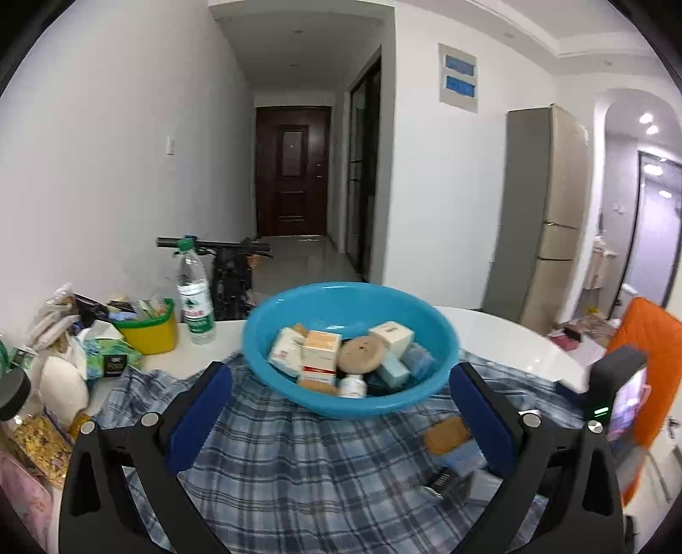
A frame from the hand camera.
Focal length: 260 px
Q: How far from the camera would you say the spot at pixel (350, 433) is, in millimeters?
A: 332 mm
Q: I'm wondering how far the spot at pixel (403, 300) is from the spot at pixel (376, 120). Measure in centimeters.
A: 211.9 cm
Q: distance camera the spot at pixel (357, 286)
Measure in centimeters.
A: 56.0 cm
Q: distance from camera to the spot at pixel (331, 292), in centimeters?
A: 55.2 cm
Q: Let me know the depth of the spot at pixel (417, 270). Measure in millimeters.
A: 1822 mm
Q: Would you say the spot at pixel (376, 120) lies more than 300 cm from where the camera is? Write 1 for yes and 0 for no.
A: 0
